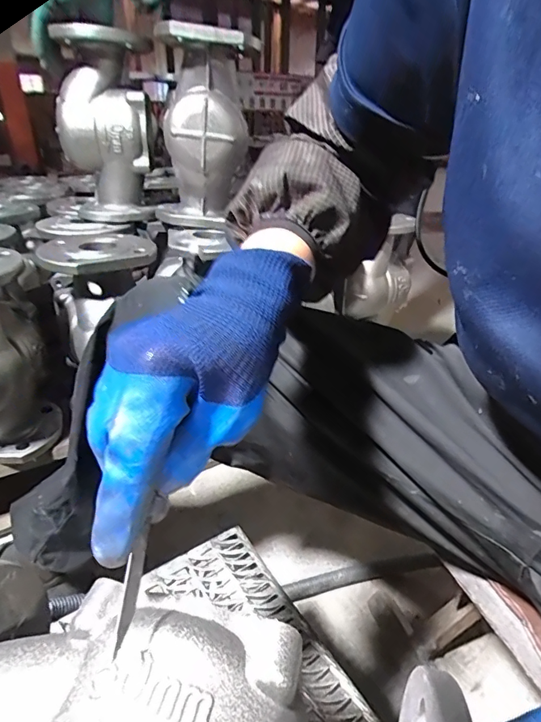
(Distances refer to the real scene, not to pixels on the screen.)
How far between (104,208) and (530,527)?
0.760 m

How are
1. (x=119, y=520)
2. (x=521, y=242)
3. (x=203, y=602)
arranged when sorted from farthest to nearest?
(x=203, y=602), (x=119, y=520), (x=521, y=242)

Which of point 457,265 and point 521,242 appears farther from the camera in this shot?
point 457,265

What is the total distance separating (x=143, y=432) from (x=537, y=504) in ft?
0.793

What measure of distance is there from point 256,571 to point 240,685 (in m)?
0.214

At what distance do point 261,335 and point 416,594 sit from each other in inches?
21.69

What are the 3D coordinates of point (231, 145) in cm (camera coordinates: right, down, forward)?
(-6.1, -33.5, 69.8)

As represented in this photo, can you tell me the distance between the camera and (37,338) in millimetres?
630

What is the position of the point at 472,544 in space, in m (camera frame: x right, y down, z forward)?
(0.152, 0.138, 0.337)

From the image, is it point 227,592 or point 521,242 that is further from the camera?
point 227,592

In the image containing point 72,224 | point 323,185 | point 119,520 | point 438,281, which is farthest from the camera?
point 438,281

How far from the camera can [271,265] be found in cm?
25.7

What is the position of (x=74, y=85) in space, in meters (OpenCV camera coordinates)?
(-0.280, -0.391, 0.638)

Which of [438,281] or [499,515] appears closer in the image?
[499,515]

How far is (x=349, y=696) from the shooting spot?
0.328 meters

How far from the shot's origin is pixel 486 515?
306 millimetres

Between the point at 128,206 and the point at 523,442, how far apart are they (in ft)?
2.360

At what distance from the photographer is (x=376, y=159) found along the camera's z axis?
0.309m

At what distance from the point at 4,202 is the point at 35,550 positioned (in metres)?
0.682

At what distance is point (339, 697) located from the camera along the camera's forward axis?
1.075 feet

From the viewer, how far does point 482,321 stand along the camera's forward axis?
206 mm

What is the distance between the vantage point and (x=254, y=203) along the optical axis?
0.299 metres

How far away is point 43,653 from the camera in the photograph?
0.228m
